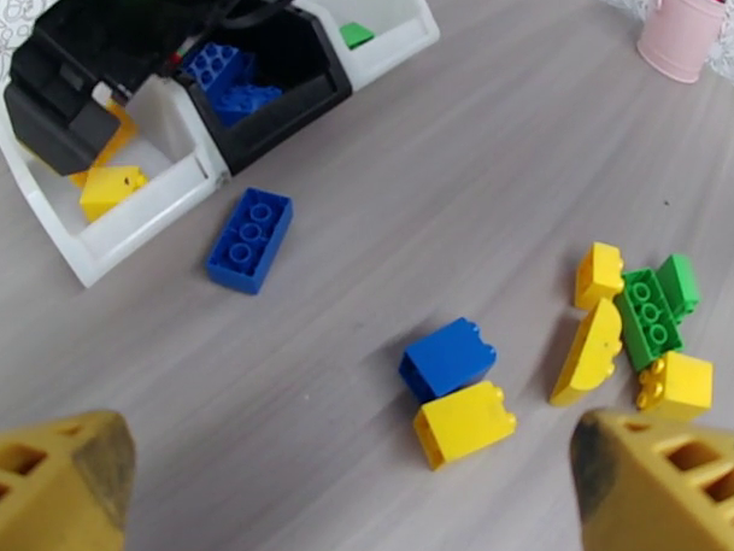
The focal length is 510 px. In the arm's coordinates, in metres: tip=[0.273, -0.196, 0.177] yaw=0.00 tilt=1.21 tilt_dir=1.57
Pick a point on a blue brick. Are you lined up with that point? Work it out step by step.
Blue brick: at (246, 247)
Where the gripper would land if it went straight down: (334, 527)
Offset right in the picture ≈ -0.054 m
Offset up in the picture ≈ 0.158 m
Picture right, in the arm's axes = (cos(yaw), sin(yaw)) = (cos(0.00), sin(0.00)) = (1.000, 0.000)
Picture up, in the arm's axes = (-sin(yaw), cos(yaw)) = (0.000, 1.000)
Move = offset right * picture right + offset up * picture up = -0.054 * (1.000, 0.000) + 0.158 * (0.000, 1.000) = (-0.054, 0.158) m
Target = tip + move = (0.273, -0.196) + (-0.054, 0.158) = (0.219, -0.038) m
Distance to move = sqrt((-0.054)^2 + 0.158^2) = 0.167 m
Lined up (within 0.02 m)? 0.167 >= 0.02, so no
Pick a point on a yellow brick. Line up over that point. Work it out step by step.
Yellow brick: at (467, 420)
Where the gripper would land if it went straight down: (334, 527)
Offset right in the picture ≈ 0.064 m
Offset up in the picture ≈ 0.049 m
Picture right, in the arm's axes = (cos(yaw), sin(yaw)) = (cos(0.00), sin(0.00)) = (1.000, 0.000)
Picture up, in the arm's axes = (-sin(yaw), cos(yaw)) = (0.000, 1.000)
Move = offset right * picture right + offset up * picture up = 0.064 * (1.000, 0.000) + 0.049 * (0.000, 1.000) = (0.064, 0.049) m
Target = tip + move = (0.273, -0.196) + (0.064, 0.049) = (0.337, -0.147) m
Distance to move = sqrt(0.064^2 + 0.049^2) = 0.081 m
Lined up already (within 0.02 m)? 0.081 >= 0.02, so no
